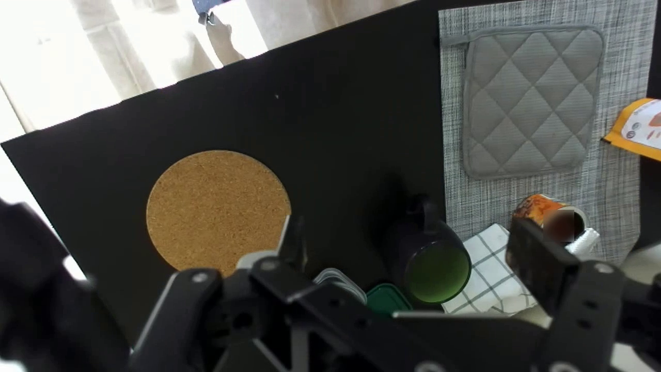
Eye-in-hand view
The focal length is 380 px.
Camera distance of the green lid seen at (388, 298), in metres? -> Around 0.59 m.
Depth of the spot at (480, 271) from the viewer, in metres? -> Depth: 0.56 m.
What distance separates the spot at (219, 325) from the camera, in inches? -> I'd estimate 4 in.
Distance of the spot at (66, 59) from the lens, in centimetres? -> It's about 107 cm away.
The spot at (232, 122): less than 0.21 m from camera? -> No.
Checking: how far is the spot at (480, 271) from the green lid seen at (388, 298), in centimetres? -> Looks like 14 cm.
